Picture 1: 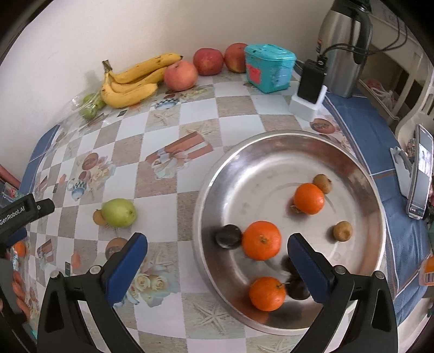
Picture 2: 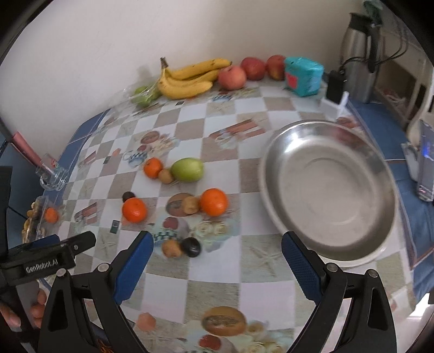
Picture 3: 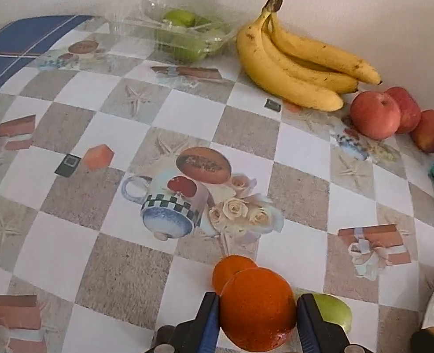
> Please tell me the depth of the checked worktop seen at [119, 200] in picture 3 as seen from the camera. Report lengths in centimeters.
22.5 cm
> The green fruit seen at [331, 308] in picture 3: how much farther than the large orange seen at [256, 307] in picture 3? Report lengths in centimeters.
6.6 cm
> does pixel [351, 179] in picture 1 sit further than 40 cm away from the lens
nope
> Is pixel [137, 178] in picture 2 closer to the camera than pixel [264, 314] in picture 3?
nope
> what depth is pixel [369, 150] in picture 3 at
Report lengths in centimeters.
32.8 cm
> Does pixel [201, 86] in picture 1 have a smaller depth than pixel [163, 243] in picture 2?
nope
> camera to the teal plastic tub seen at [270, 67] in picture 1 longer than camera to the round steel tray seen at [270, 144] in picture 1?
yep
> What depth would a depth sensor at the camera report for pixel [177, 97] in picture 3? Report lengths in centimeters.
30.7 cm
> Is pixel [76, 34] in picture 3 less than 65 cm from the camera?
yep
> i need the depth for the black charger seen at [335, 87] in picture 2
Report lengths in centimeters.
22.5 cm
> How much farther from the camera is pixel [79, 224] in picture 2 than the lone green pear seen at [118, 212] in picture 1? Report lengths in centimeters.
10.3 cm
